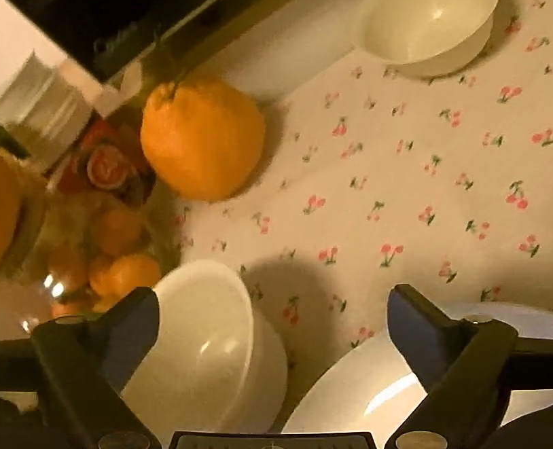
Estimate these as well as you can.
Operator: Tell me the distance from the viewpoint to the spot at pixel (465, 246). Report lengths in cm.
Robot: 26 centimeters.
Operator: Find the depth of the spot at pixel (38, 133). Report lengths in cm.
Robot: 36 centimeters.
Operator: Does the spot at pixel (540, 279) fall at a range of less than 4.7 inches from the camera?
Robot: No.
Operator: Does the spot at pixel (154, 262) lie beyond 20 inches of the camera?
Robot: No.
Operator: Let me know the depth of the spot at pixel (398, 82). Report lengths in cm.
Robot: 35 centimeters.
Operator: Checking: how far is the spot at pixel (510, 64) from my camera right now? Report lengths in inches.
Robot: 12 inches.
